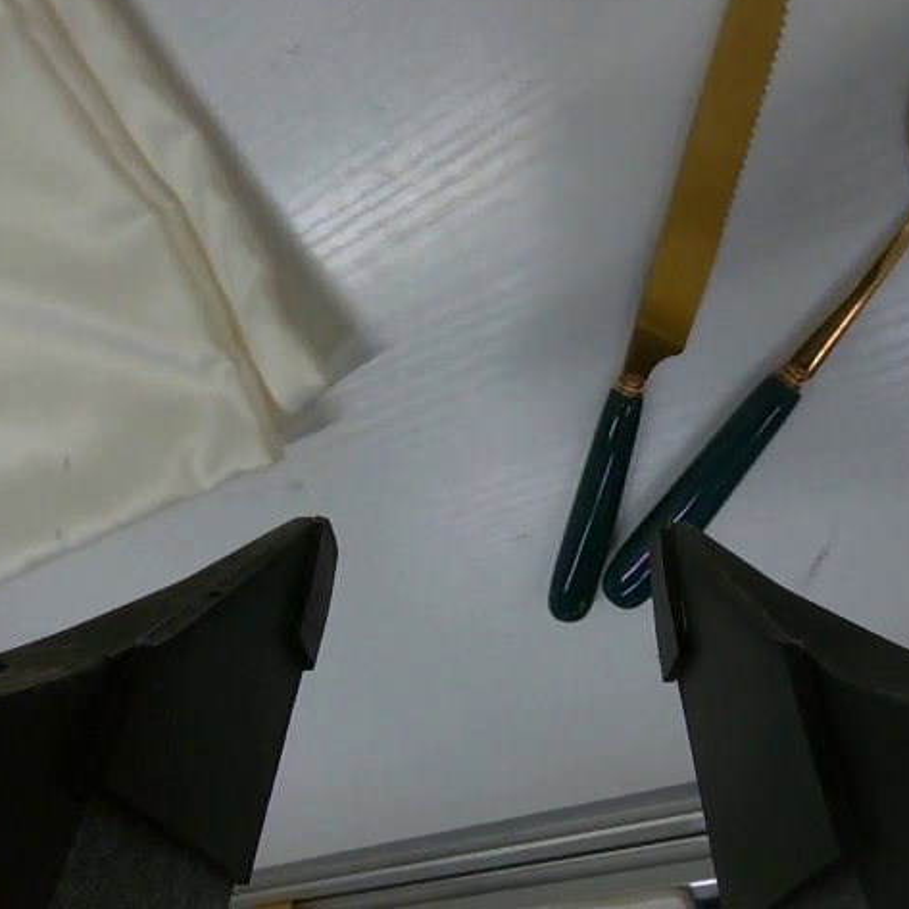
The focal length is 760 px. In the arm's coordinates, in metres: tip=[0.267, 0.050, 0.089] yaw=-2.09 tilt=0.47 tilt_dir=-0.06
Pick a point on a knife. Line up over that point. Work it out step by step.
Knife: pixel (694, 275)
Spot straight below the gripper: (560, 393)
Error right in the picture ≈ 0.035 m
Error up in the picture ≈ 0.036 m
Picture right, in the arm's axes = (cos(yaw), sin(yaw)) = (cos(-2.09), sin(-2.09)) = (-0.496, -0.868)
Picture up, in the arm's axes = (-sin(yaw), cos(yaw)) = (0.868, -0.496)
Move = error right * picture right + error up * picture up = 0.035 * (-0.496, -0.868) + 0.036 * (0.868, -0.496) = (0.014, -0.048) m
Target = tip + move = (0.267, 0.050) + (0.014, -0.048) = (0.281, 0.002) m
Length of the move = sqrt(0.014^2 + (-0.048)^2) = 0.050 m
Lined up before the move (within 0.02 m)? 0.050 >= 0.02, so no
